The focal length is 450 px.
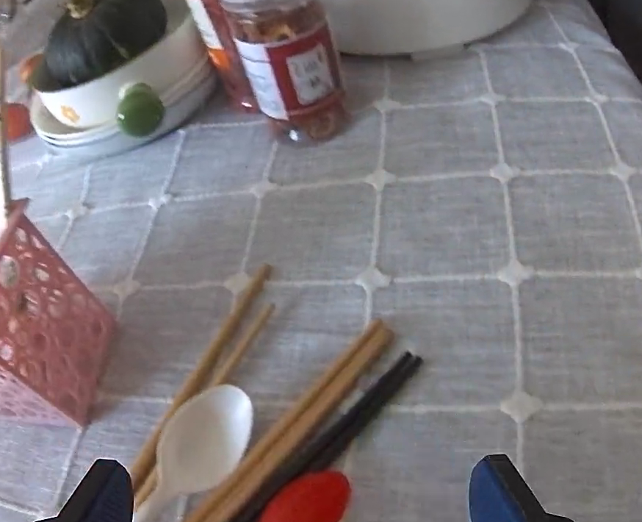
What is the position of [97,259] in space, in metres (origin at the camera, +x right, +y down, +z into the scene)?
(-0.146, -0.003, 0.329)

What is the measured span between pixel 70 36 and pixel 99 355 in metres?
0.24

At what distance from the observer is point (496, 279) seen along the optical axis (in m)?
0.26

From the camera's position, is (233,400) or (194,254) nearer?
(233,400)

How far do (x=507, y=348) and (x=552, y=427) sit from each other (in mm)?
43

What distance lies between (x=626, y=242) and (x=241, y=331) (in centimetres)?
20.8

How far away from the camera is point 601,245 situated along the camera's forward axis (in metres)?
0.25

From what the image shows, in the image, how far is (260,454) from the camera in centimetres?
22.2

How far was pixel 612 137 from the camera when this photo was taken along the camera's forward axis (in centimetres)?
29.6

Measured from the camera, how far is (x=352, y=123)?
35.4 cm

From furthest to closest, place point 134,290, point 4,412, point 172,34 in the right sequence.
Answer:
point 172,34
point 134,290
point 4,412

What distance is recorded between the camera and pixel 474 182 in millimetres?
298

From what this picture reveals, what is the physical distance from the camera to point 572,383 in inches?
8.41

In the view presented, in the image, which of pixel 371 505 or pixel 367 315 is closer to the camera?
pixel 371 505

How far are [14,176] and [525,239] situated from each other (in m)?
0.42

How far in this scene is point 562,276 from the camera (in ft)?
0.81

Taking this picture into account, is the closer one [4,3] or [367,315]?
[4,3]

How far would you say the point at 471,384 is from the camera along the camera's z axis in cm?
22.6

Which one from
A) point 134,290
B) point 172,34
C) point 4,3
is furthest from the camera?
point 172,34

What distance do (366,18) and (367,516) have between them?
0.32 metres

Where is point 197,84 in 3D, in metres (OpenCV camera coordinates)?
(-0.090, -0.132, 0.375)

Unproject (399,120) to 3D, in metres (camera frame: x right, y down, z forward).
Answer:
(0.052, -0.094, 0.345)

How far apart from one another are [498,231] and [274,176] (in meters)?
0.14
